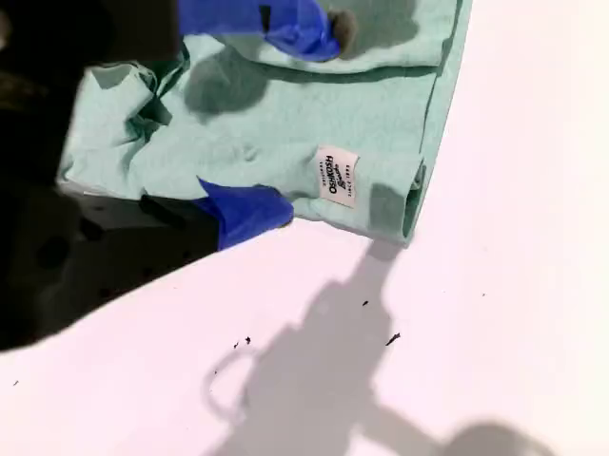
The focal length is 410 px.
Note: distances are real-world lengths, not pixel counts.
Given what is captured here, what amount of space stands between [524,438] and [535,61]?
137mm

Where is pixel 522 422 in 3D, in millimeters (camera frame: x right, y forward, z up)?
(64, 137, -73)

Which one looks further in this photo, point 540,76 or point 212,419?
point 212,419

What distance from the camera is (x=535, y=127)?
13.9cm

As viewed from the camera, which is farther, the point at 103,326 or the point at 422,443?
the point at 103,326

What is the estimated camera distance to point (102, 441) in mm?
253

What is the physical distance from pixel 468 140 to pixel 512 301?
6.4cm

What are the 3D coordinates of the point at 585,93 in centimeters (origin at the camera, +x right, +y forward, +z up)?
(8.2, 13.3, 4.4)

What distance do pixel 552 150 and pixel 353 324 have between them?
0.334ft

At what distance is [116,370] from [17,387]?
0.381 feet

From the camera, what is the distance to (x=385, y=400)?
0.162 metres

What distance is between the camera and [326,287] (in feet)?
0.581

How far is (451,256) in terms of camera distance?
15.0 cm

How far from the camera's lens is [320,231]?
0.588 ft

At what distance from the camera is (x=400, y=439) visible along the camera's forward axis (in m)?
0.159

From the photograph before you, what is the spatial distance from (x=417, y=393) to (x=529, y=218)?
0.269 ft

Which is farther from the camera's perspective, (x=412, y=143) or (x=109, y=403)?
(x=109, y=403)

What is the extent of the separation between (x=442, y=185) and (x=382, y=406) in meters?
0.098

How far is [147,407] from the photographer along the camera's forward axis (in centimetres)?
23.4

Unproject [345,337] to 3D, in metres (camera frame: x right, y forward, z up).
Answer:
(0.008, 0.172, -0.055)

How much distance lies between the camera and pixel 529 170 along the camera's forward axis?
0.456 ft
